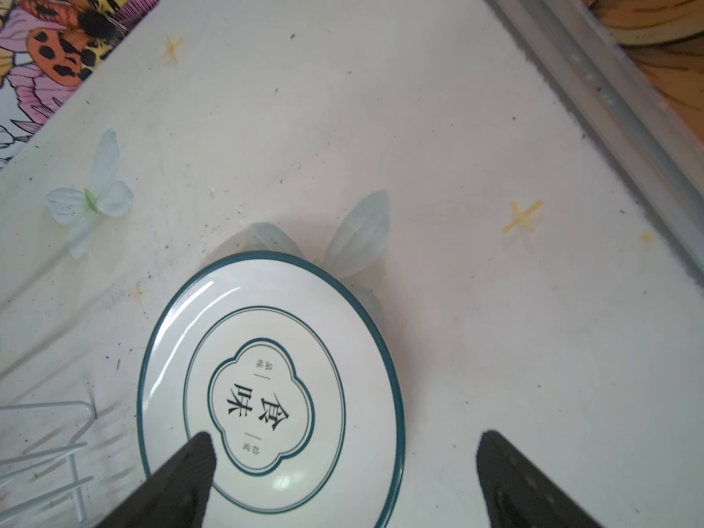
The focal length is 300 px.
The axial distance from the jaws to the plate located at 267,369 is 0.079 m.
With the gripper as reference, the plate located at 267,369 sits to the left.
